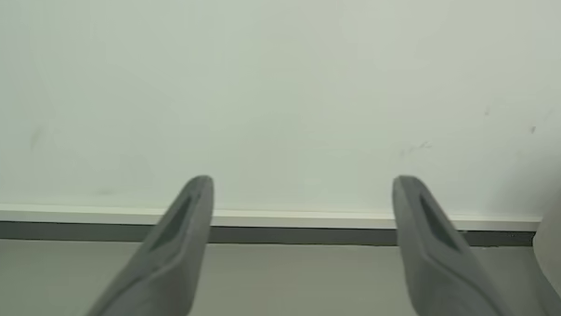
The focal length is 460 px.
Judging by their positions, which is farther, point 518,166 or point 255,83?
point 518,166

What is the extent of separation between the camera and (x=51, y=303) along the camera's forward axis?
0.652m

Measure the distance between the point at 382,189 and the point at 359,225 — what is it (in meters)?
0.076

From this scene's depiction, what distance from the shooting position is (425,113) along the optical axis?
0.681m

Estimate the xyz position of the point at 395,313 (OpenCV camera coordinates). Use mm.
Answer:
(184, 248, 689)

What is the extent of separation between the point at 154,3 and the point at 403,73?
1.161ft

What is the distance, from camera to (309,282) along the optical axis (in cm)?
73.0

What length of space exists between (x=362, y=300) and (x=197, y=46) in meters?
0.463

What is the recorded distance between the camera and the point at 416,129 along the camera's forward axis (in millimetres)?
694

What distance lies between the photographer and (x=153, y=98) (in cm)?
64.3

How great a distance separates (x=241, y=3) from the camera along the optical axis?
58.4cm

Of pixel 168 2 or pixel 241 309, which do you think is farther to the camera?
pixel 241 309

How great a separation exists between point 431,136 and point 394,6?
21.8 centimetres

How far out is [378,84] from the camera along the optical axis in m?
0.652

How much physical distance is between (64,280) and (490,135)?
71.1 centimetres

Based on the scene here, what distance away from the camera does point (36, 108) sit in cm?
63.8

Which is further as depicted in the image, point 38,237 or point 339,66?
point 38,237

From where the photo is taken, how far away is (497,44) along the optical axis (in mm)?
632

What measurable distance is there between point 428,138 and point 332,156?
156 mm

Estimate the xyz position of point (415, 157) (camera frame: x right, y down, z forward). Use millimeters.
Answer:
(223, -1, 721)

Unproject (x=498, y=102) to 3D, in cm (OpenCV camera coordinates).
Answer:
(34.0, -8.6, 67.9)
